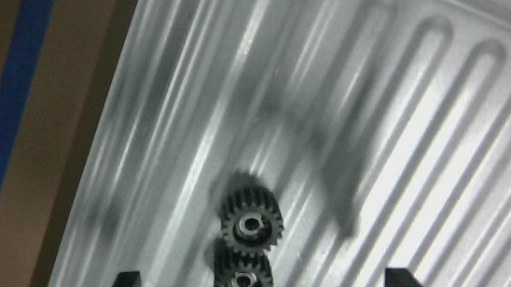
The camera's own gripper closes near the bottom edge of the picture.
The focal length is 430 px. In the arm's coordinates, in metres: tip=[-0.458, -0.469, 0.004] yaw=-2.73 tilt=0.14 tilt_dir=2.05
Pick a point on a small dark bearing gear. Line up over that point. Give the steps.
Small dark bearing gear: pixel (243, 282)
Spot straight below the gripper: (261, 285)
Error right in the image ≈ -0.006 m
Error up in the image ≈ 0.001 m
Image right, in the arm's axes = (cos(yaw), sin(yaw)) = (cos(-2.73), sin(-2.73)) = (-0.916, -0.400)
Image up, in the arm's axes = (-sin(yaw), cos(yaw)) = (0.400, -0.916)
Move = error right × image right + error up × image up = -0.006 × (-0.916, -0.400) + 0.001 × (0.400, -0.916) = (0.006, 0.001) m
New position = tip + move = (-0.458, -0.469) + (0.006, 0.001) = (-0.452, -0.468) m
Length of the move = √(0.006² + 0.001²) = 0.006 m
Lined up already (within 0.02 m)? 0.006 < 0.02, so yes
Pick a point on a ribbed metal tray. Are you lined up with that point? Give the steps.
Ribbed metal tray: pixel (329, 51)
Spot straight below the gripper: (261, 285)
Error right in the image ≈ 0.022 m
Error up in the image ≈ 0.085 m
Image right, in the arm's axes = (cos(yaw), sin(yaw)) = (cos(-2.73), sin(-2.73)) = (-0.916, -0.400)
Image up, in the arm's axes = (-sin(yaw), cos(yaw)) = (0.400, -0.916)
Move = error right × image right + error up × image up = 0.022 × (-0.916, -0.400) + 0.085 × (0.400, -0.916) = (0.014, -0.087) m
New position = tip + move = (-0.458, -0.469) + (0.014, -0.087) = (-0.444, -0.556) m
Length of the move = √(0.014² + (-0.087)²) = 0.088 m
Lined up (within 0.02 m)? 0.088 ≥ 0.02, so no
